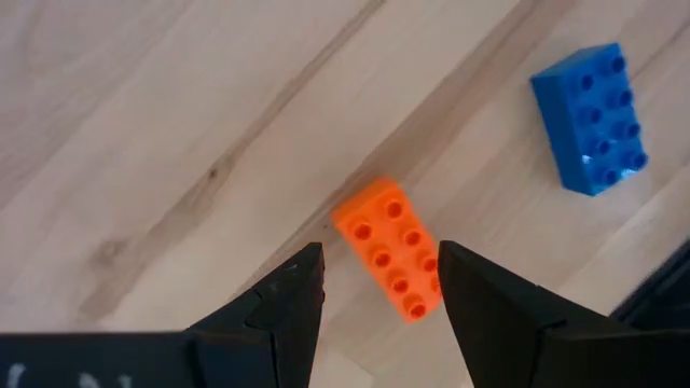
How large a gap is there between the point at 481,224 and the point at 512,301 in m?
0.128

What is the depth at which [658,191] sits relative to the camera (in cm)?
20.4

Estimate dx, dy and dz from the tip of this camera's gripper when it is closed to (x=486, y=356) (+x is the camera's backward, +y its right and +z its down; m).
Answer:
(0.035, 0.020, 0.015)

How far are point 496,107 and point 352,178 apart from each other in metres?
0.079

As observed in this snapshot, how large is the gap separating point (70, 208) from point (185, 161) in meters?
0.051

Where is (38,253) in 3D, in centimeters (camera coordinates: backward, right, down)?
(-14.7, -13.2, 2.4)

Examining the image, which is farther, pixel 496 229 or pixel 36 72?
pixel 496 229

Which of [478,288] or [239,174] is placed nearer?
[478,288]

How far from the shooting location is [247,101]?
0.483 feet

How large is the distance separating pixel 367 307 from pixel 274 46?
0.135m

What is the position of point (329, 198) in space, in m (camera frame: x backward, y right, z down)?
(-0.166, -0.009, 0.000)

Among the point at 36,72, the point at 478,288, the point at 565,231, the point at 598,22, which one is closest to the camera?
the point at 478,288

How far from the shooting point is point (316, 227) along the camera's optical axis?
169 millimetres

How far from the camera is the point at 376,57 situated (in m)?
0.152

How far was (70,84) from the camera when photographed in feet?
0.437

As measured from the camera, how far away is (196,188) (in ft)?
0.501

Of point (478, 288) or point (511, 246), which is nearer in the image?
point (478, 288)

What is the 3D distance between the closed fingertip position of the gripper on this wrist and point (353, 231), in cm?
4.0

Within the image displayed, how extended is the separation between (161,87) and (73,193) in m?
0.058

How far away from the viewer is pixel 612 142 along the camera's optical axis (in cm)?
16.3

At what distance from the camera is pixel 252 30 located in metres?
0.140

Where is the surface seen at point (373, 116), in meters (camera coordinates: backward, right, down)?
(-0.159, 0.012, -0.037)

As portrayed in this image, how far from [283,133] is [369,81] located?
0.146 ft

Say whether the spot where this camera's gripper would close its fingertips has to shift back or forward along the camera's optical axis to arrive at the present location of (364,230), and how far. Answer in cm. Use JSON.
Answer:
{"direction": "forward", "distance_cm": 4.2}

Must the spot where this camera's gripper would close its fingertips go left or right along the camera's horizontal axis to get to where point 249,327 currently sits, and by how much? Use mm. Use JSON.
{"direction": "left", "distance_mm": 26}

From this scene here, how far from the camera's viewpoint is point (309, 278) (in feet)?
0.265

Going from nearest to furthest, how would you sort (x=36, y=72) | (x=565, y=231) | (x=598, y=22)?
(x=36, y=72)
(x=598, y=22)
(x=565, y=231)
